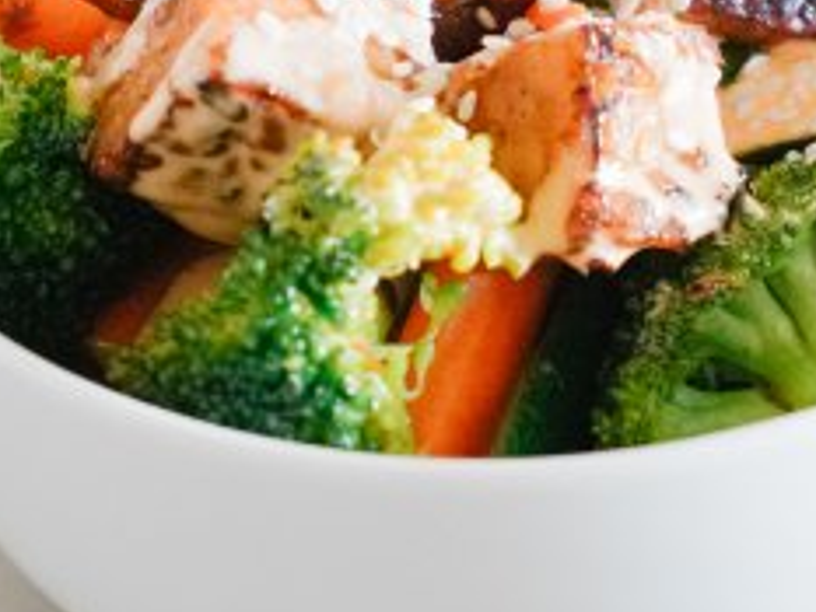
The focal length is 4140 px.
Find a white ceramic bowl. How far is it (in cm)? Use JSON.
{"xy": [485, 540], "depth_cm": 40.6}
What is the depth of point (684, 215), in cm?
43.1
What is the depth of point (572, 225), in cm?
42.2
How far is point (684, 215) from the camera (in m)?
0.431
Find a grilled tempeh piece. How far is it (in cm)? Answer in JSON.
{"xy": [246, 82], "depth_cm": 42.2}
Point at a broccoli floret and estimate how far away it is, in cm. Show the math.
Position in the image: (327, 292)
Opposite edges: (190, 414), (485, 148)
Apparent span = sqrt((485 - 190)^2 + (414 - 148)^2) = 397 px
Real span: about 4.0 cm
Depth = focal length * real span / apparent span = 4140 * 4.0 / 397 = 41.7 cm
